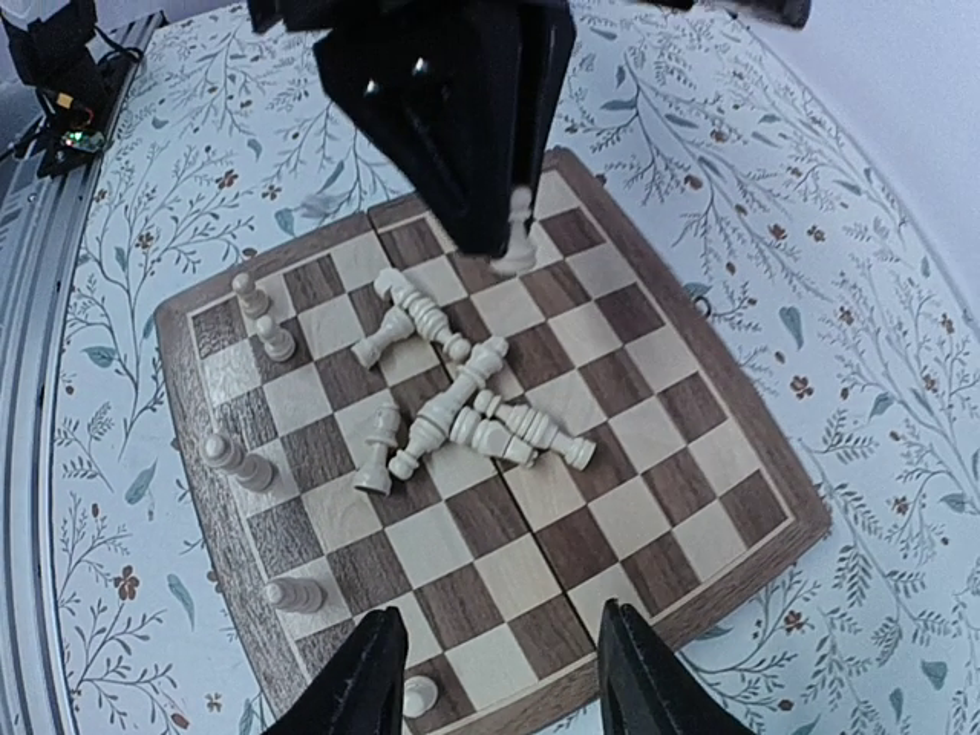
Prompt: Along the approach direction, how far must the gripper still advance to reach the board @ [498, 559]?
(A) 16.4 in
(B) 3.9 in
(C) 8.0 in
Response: B

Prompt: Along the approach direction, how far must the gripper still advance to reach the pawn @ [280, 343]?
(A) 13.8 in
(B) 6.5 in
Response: B

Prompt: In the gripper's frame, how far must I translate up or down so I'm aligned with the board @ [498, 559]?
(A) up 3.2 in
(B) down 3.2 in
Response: B

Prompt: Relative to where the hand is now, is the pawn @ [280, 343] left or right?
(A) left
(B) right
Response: A

